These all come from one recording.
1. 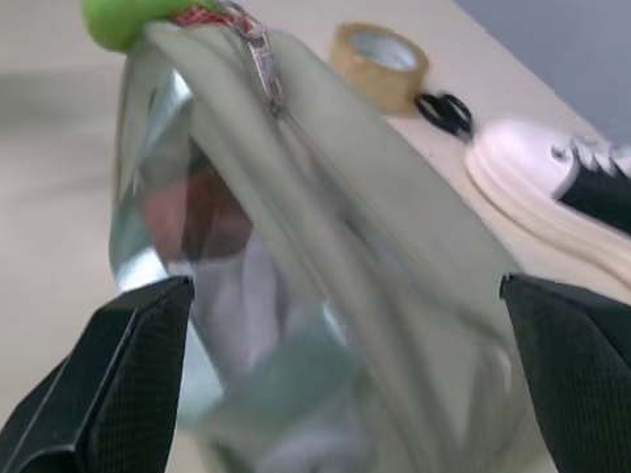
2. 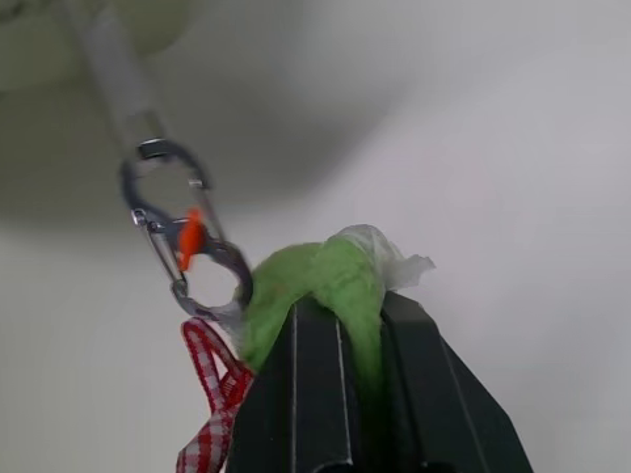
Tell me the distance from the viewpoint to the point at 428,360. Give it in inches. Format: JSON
{"estimate_in": 2.7}

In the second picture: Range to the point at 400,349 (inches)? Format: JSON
{"estimate_in": 2.8}

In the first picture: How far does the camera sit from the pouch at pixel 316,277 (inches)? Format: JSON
{"estimate_in": 6.0}

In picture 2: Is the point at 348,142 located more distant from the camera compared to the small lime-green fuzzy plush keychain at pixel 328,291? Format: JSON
{"estimate": true}

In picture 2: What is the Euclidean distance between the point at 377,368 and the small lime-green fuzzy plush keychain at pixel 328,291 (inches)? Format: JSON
{"estimate_in": 0.5}

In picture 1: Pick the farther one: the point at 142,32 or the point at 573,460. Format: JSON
{"estimate": "point at 142,32"}

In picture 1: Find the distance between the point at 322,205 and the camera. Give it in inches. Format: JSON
{"estimate_in": 6.5}

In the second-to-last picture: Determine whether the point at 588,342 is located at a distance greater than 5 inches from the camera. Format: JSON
{"estimate": false}

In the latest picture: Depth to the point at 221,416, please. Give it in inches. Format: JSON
{"estimate_in": 3.7}

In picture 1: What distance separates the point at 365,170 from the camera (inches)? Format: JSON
{"estimate_in": 7.5}

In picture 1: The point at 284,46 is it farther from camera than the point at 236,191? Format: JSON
{"estimate": true}

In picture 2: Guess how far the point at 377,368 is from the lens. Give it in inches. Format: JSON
{"estimate_in": 2.9}

